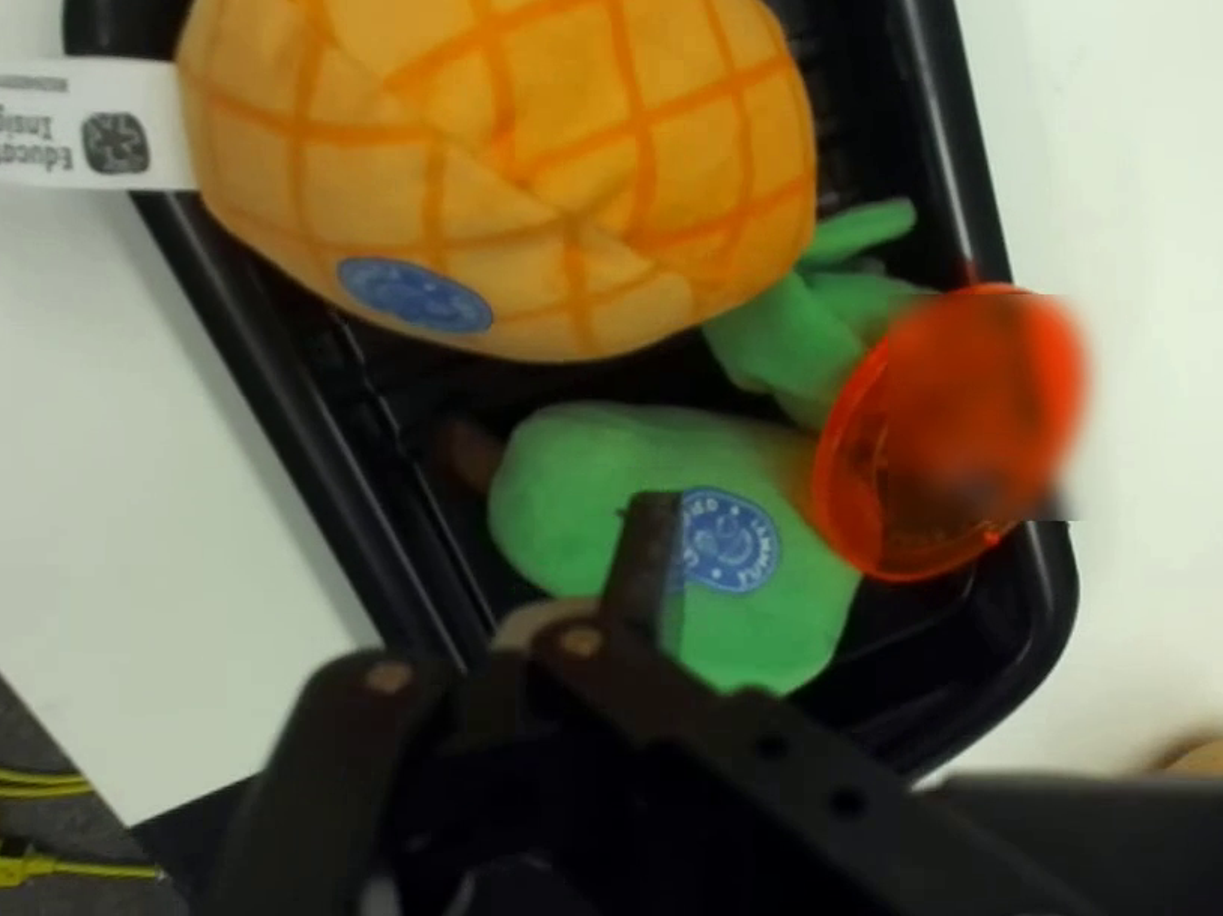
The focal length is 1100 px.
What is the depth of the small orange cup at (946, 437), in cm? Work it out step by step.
Physical span ~ 6.5 cm
Opposite edges: (887, 582), (1009, 286)
Span in the image = sqrt((1009 - 887)**2 + (582 - 286)**2) = 320 px
Distance from the camera = focal length * physical span / span in the image = 1100 * 6.5 / 320 = 22.3 cm
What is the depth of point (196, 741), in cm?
25.8
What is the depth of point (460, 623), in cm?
23.1
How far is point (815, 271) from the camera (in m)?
0.215
